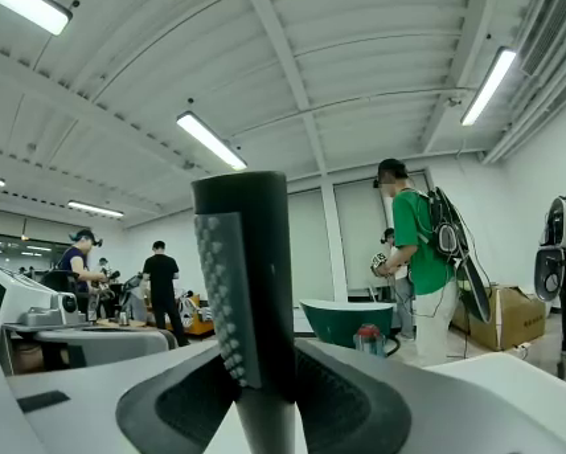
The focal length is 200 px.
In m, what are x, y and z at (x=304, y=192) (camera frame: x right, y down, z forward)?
(0.413, -0.649, 3.743)

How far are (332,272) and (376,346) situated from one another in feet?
5.16

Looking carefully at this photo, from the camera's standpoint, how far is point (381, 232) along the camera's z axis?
328.1 cm

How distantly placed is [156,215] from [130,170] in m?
1.85

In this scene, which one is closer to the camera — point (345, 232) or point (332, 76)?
point (332, 76)

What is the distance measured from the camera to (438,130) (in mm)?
2300

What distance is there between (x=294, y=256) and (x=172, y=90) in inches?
119.50

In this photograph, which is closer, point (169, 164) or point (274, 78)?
point (274, 78)

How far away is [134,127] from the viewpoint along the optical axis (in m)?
1.97

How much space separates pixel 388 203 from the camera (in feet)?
10.46

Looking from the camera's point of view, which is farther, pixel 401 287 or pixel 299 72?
pixel 401 287

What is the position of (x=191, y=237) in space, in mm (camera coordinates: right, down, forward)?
(-2073, 222, 4205)

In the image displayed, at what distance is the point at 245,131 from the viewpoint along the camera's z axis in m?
2.24

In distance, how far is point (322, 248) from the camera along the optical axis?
11.397ft

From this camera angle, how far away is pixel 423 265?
3.628ft

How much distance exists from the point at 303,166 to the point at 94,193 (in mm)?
4090

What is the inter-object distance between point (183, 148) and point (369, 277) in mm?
3599

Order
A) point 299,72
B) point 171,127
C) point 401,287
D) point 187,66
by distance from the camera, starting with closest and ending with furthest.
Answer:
point 187,66 → point 299,72 → point 171,127 → point 401,287

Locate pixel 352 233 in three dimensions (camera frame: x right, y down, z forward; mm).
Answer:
(1217, 107, 3418)

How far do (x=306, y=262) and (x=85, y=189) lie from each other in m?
4.44

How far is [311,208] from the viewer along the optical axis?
3.65 metres

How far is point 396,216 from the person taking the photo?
1185 mm

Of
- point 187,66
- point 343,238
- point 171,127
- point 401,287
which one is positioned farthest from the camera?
point 343,238
